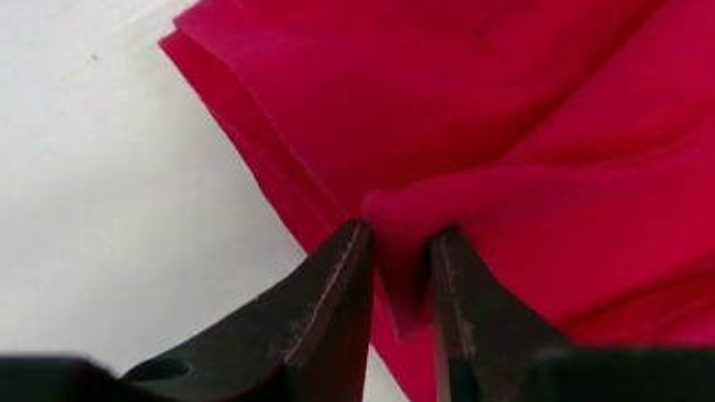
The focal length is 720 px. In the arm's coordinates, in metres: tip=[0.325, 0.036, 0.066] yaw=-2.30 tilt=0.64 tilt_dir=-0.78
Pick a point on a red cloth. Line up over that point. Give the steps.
Red cloth: pixel (670, 30)
Where the gripper would land: (402, 222)
Offset right in the picture: about 0.064 m
Offset up in the picture: about 0.041 m
Picture right, in the arm's axes = (cos(yaw), sin(yaw)) = (cos(-2.30), sin(-2.30)) = (-0.666, -0.746)
Picture up, in the arm's axes = (-sin(yaw), cos(yaw)) = (0.746, -0.666)
Move = offset right * picture right + offset up * picture up = 0.064 * (-0.666, -0.746) + 0.041 * (0.746, -0.666) = (-0.012, -0.075) m
Target = tip + move = (0.325, 0.036) + (-0.012, -0.075) = (0.313, -0.039) m
Length of the move = sqrt((-0.012)^2 + (-0.075)^2) = 0.076 m
Lined up to begin with (within 0.02 m)? 0.076 >= 0.02, so no
